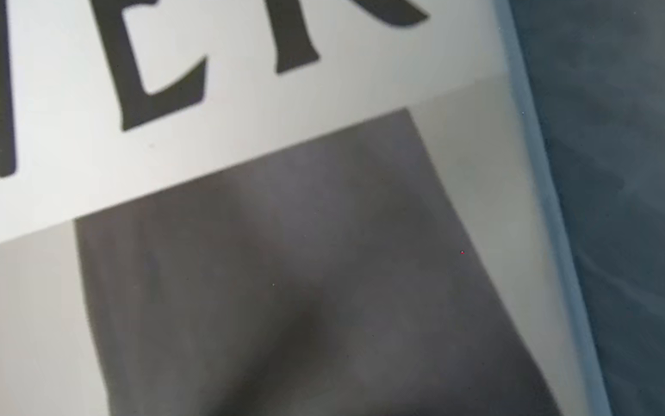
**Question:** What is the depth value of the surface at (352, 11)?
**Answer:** 7.7 cm

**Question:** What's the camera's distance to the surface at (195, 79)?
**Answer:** 8.7 cm

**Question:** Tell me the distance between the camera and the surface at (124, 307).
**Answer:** 9.9 cm

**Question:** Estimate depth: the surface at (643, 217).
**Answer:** 9.7 cm

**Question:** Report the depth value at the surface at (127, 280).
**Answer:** 9.8 cm

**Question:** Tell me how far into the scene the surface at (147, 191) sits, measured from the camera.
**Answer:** 9.3 cm

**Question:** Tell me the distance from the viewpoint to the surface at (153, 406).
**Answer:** 10.0 cm

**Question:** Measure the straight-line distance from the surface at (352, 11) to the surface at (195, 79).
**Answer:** 2.5 cm

